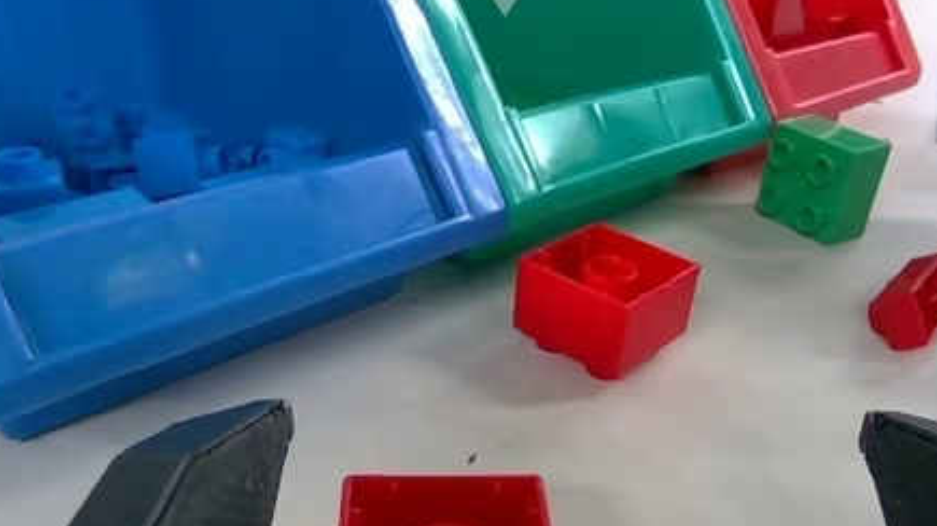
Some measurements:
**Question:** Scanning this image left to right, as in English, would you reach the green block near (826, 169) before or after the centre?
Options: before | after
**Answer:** after

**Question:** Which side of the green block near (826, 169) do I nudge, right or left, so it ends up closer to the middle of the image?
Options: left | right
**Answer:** right

